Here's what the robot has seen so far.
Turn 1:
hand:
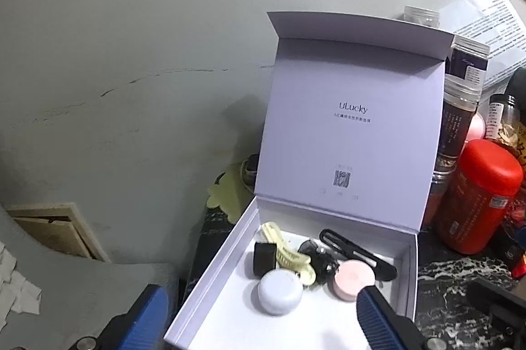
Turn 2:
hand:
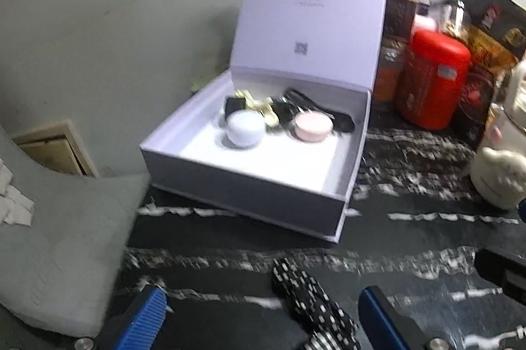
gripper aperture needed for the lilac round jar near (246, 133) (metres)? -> 0.050 m or so.
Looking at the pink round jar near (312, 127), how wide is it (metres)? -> It measures about 0.056 m.
